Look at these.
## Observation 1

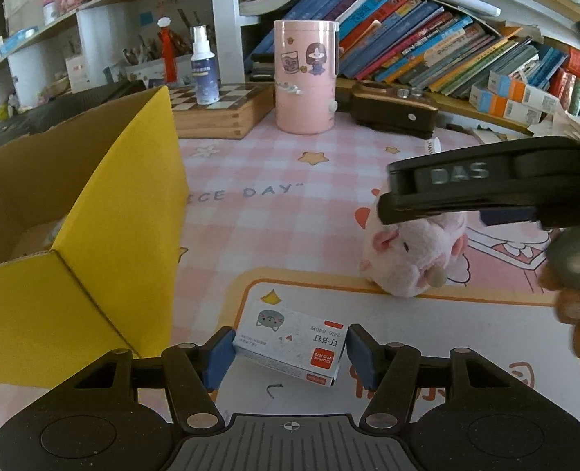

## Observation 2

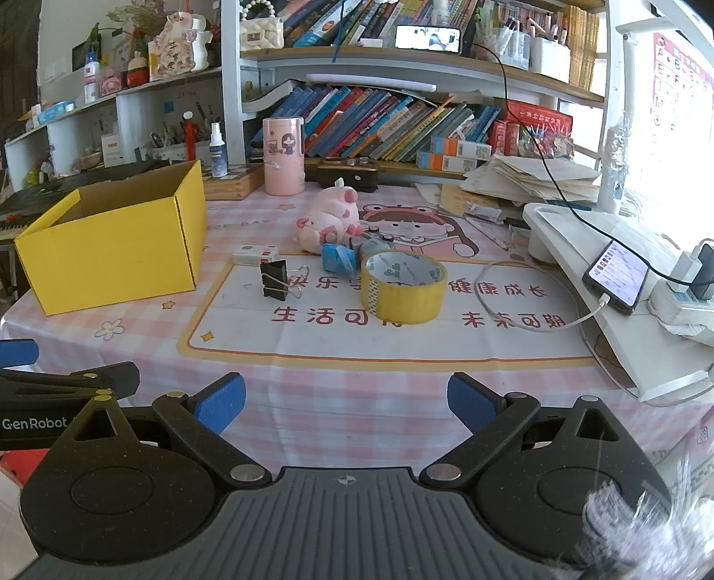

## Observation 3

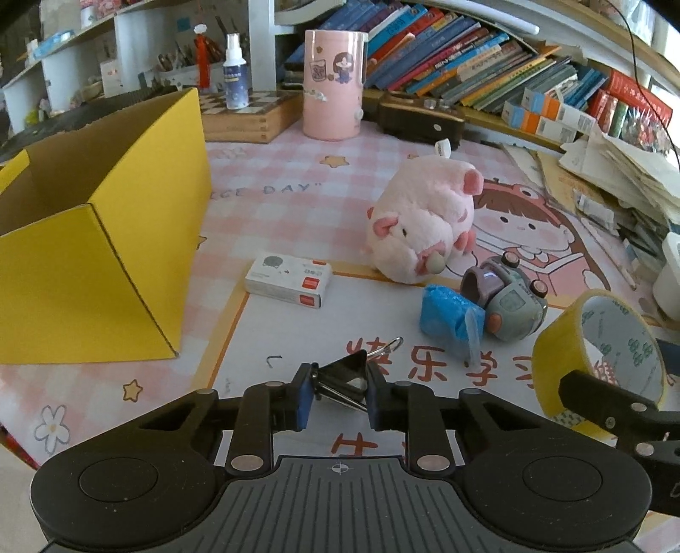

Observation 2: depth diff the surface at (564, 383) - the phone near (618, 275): -4.4 cm
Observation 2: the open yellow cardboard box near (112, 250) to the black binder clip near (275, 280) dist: 19.4 cm
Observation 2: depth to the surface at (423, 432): 27.6 cm
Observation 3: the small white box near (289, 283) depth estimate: 20.7 cm
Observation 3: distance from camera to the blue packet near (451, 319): 17.7 cm
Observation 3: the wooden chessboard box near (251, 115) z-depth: 36.8 cm
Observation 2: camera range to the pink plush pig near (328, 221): 41.5 cm
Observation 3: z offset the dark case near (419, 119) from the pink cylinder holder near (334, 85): 5.3 cm
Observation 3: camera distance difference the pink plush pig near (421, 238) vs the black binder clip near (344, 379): 6.3 cm
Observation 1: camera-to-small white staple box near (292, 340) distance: 13.1 cm
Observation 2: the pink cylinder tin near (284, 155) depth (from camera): 60.4 cm
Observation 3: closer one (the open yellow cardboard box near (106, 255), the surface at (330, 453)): the open yellow cardboard box near (106, 255)
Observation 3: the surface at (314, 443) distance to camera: 15.3 cm
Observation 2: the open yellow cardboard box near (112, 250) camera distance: 30.4 cm
